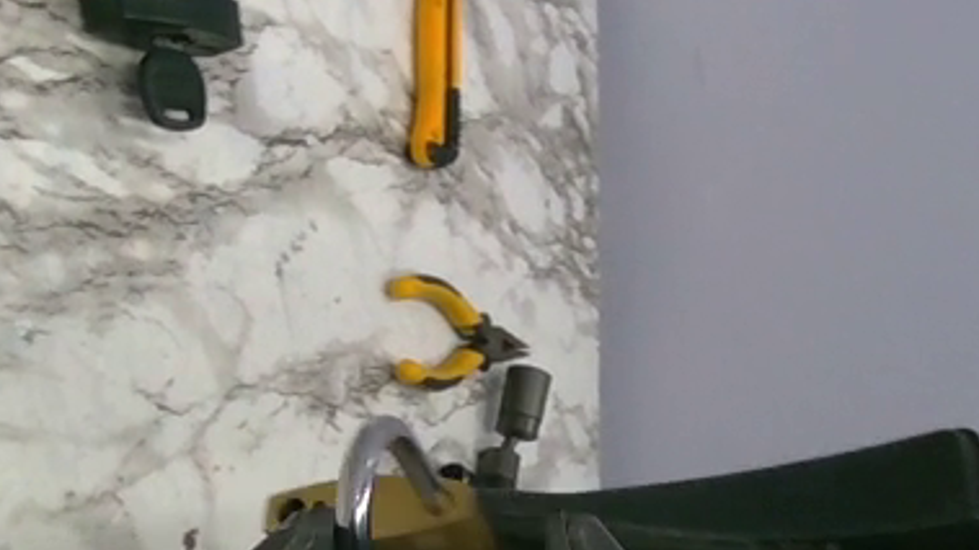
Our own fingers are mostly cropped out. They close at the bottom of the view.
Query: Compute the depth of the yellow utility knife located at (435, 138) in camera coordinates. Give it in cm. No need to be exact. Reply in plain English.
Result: In camera coordinates, the yellow utility knife located at (435, 138) has a depth of 53 centimetres.
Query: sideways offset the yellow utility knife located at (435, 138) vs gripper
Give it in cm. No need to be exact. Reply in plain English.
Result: The side-to-side move that centers the gripper on the yellow utility knife located at (435, 138) is 2 centimetres left.
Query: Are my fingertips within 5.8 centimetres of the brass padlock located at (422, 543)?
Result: Yes.
